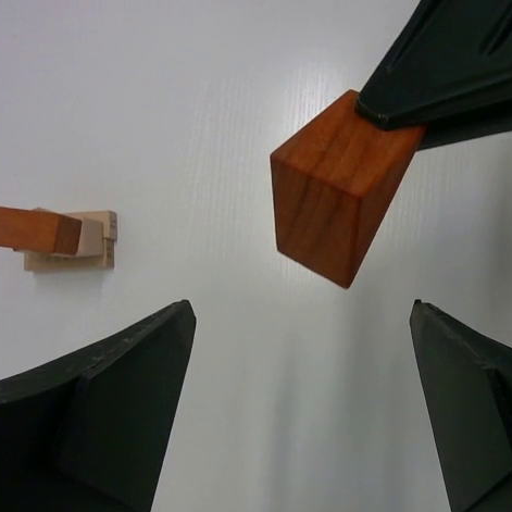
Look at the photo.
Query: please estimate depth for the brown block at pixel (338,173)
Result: 11.0 cm
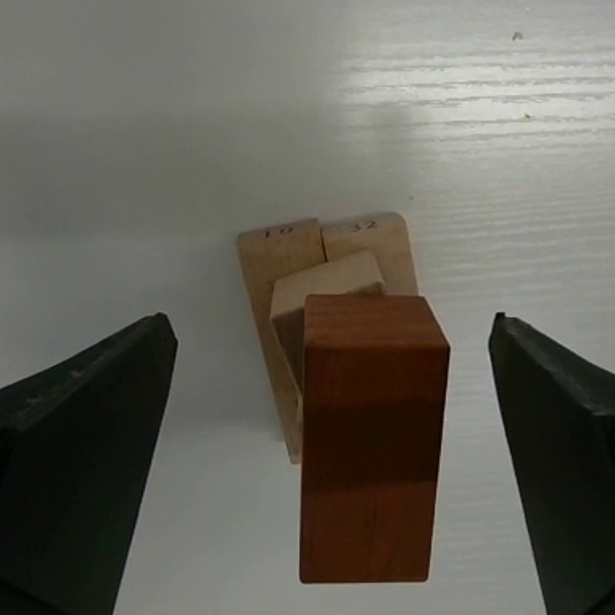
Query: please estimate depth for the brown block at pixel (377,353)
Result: 12.7 cm
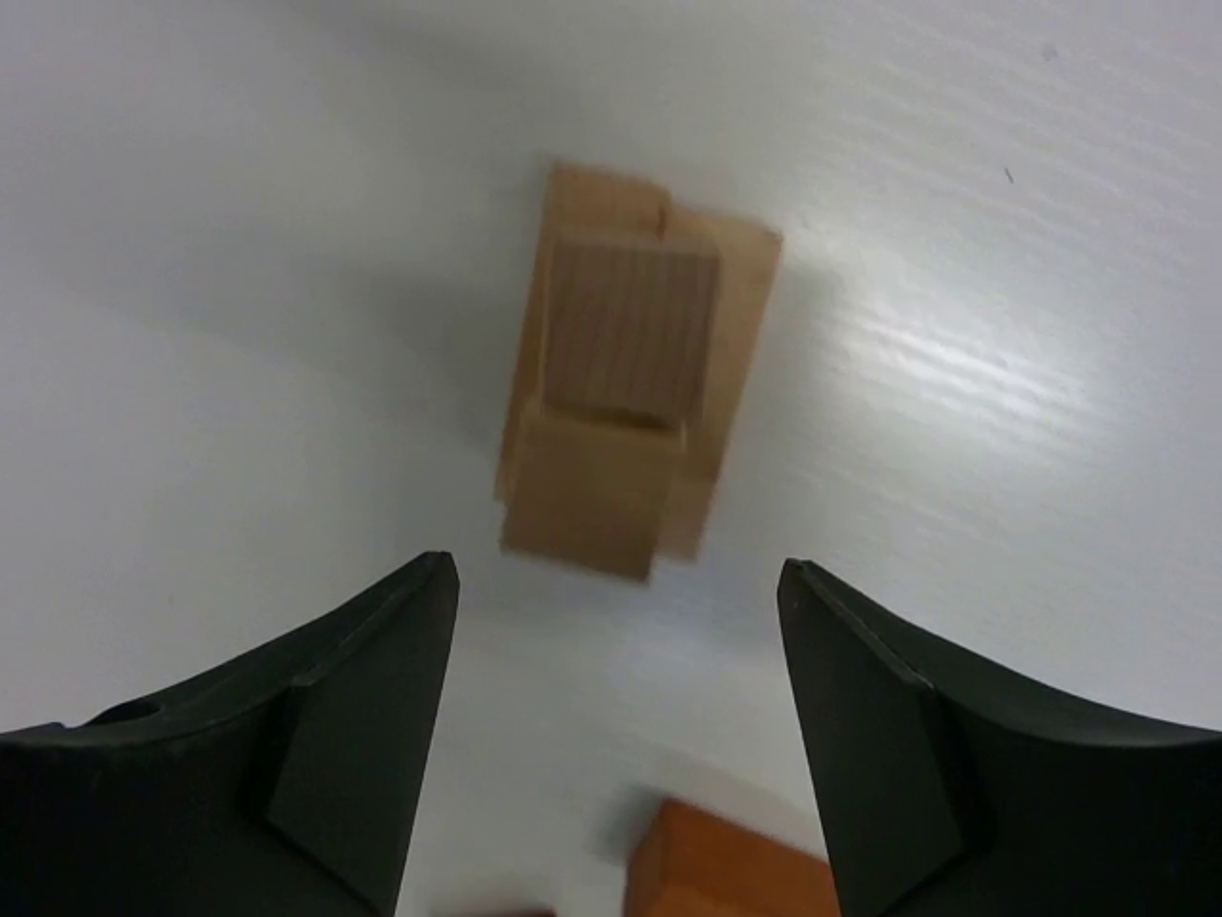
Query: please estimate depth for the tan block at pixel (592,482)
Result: 13.8 cm
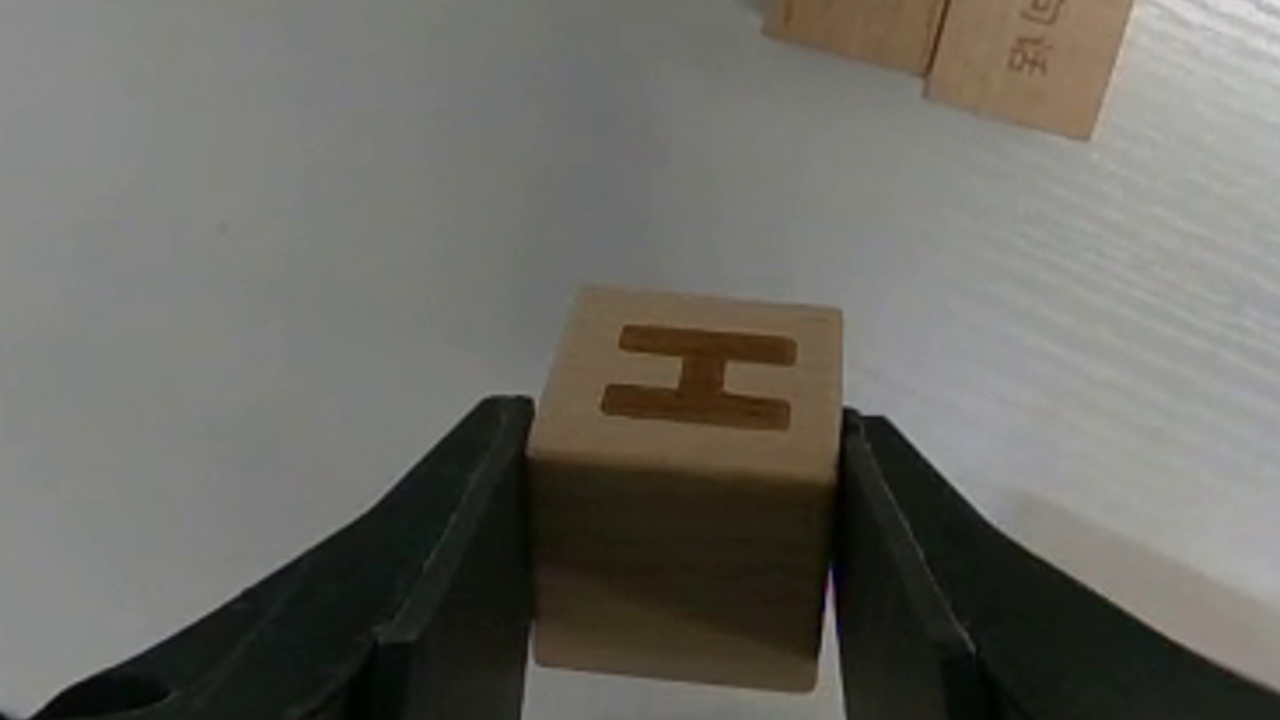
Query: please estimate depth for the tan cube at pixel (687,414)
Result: 13.0 cm
